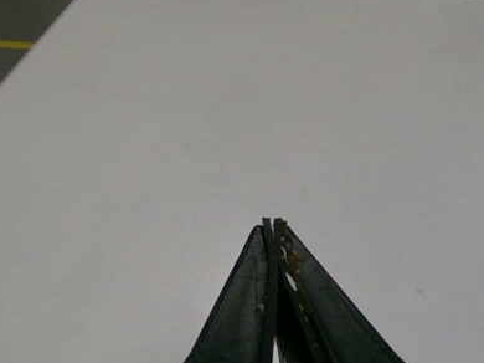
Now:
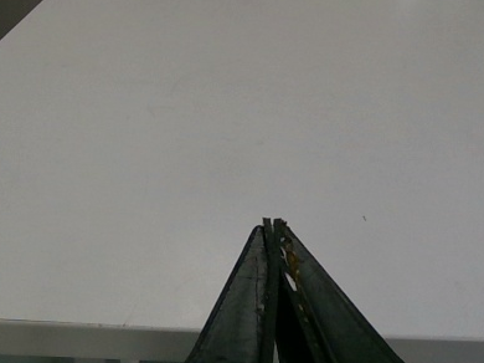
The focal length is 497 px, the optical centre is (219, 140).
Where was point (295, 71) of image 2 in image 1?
[333, 97]
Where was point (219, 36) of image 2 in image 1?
[251, 51]
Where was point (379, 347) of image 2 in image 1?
on the gripper
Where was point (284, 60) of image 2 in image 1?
[321, 82]
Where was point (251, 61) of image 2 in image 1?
[285, 84]
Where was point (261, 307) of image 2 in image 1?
on the gripper
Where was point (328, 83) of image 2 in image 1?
[367, 113]
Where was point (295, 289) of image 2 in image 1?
on the gripper
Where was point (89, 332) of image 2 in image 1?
out of view
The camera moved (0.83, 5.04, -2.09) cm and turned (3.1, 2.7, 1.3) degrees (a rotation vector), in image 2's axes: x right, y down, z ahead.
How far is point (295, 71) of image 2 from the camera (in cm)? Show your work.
Match in image 1: (333, 97)
Lens distortion: small
Without the rotation = (333, 97) rotated by (-3.1, -2.7, -1.3) degrees = (308, 122)
Disparity in y = 122 - 71 = 51 px
Pixels from centre = 122 - 140 = -18 px
Depth = (focal length * move down - pixels from centre * move ahead) / disparity = (497 * 5.04 - (-18) * (-2.09)) / 51 = (2504.88 - 37.62) / 51 = 2467.26 / 51 = 48.4 cm
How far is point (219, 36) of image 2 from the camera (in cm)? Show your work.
Match in image 1: (251, 51)
Lens distortion: small
Without the rotation = (251, 51) rotated by (-3.1, -2.7, -1.3) degrees = (226, 78)
Disparity in y = 78 - 36 = 42 px
Pixels from centre = 78 - 140 = -62 px
Depth = (focal length * move down - pixels from centre * move ahead) / disparity = (497 * 5.04 - (-62) * (-2.09)) / 42 = (2504.88 - 129.58) / 42 = 2375.3 / 42 = 56.6 cm
